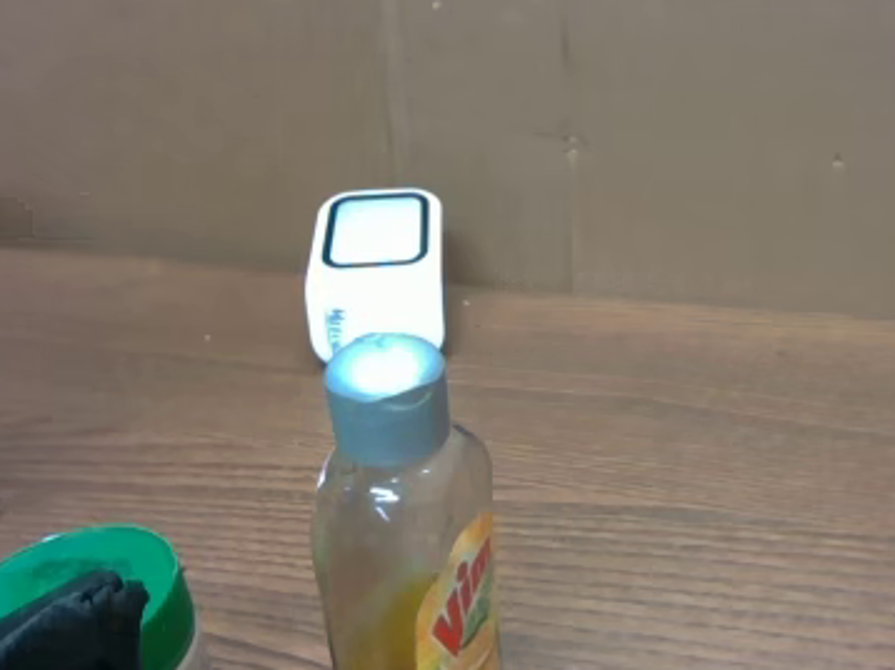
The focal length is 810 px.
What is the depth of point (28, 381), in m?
0.55
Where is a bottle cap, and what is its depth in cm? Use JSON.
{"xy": [386, 386], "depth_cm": 20.2}
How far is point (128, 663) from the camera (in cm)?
9.3
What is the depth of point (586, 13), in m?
0.57
